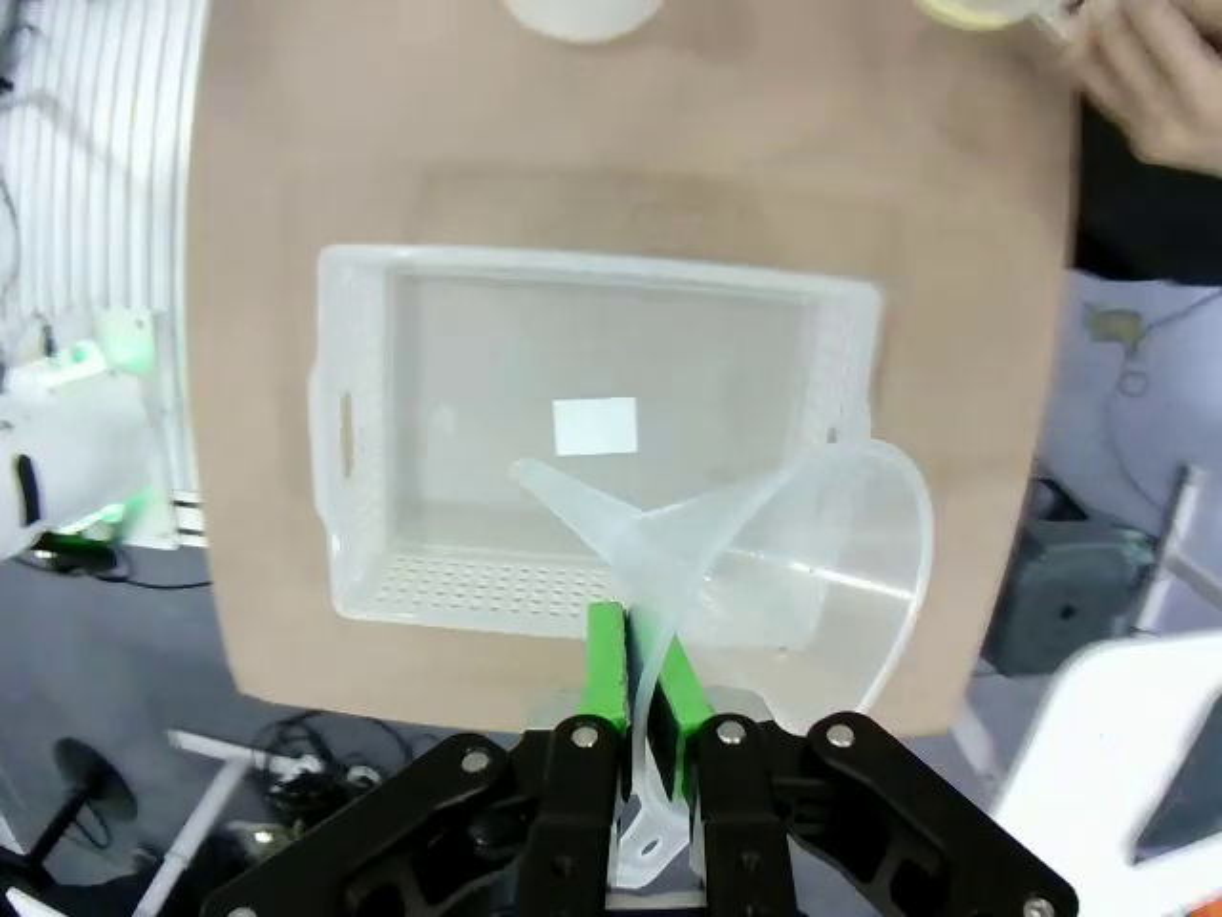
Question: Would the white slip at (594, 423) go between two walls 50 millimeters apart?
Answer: Yep

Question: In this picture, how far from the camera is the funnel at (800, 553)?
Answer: 18.1 centimeters

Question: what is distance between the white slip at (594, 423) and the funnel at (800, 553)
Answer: 26.2 centimeters

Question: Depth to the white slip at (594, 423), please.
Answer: 42.9 centimeters

